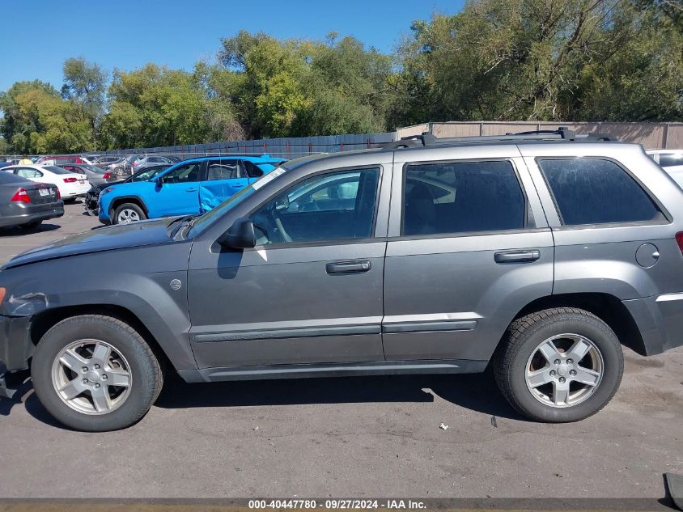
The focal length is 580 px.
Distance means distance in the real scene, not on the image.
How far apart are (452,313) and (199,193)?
973 centimetres

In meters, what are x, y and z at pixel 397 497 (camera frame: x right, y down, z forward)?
(0.31, 1.32, 3.20)

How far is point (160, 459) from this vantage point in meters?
3.62

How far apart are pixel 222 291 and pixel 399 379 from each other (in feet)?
5.89

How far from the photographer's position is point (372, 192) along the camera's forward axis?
392 centimetres

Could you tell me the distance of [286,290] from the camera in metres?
3.70

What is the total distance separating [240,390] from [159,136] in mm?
63288

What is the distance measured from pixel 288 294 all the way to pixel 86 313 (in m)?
1.38

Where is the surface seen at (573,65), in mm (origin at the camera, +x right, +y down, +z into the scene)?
(11254, -9270, 28289)

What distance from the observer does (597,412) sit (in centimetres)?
403

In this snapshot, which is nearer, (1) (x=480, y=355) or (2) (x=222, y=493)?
(2) (x=222, y=493)

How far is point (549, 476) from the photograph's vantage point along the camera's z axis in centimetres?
337

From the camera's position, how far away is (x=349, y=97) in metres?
45.7

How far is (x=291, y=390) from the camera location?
181 inches

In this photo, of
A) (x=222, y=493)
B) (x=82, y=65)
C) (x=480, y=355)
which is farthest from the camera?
(x=82, y=65)

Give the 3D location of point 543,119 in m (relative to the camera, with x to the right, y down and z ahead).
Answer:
(9.91, -6.72, 28.62)

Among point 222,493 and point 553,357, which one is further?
point 553,357

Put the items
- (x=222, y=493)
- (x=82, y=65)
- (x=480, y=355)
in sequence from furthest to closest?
(x=82, y=65)
(x=480, y=355)
(x=222, y=493)

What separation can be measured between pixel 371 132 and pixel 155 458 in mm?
40470

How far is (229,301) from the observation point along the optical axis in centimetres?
373

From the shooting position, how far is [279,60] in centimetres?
5096

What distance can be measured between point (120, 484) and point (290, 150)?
33.5 metres
